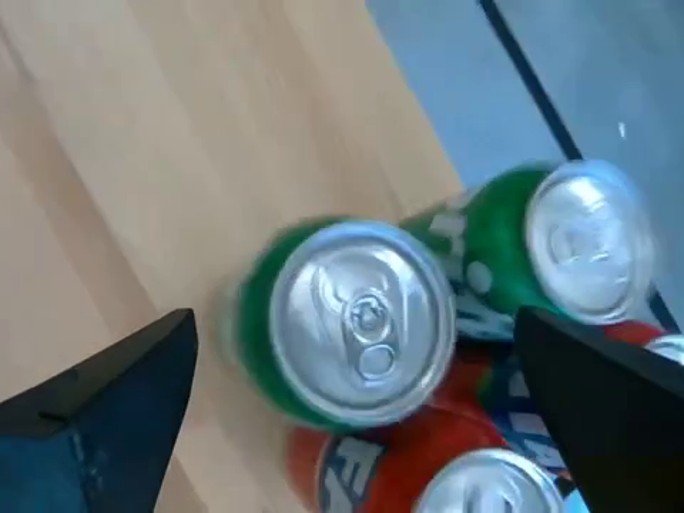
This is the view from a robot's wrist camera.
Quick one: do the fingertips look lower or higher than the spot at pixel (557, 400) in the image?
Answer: Higher.
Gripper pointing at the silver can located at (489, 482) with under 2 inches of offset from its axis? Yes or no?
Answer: No.
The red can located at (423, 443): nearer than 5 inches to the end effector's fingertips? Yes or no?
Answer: Yes.
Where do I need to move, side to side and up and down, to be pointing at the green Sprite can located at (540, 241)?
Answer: 2.5 inches to the right, then 0.3 inches up.
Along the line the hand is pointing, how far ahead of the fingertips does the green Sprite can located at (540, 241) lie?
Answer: 1.7 inches.
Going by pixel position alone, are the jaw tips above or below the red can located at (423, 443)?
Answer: Above.
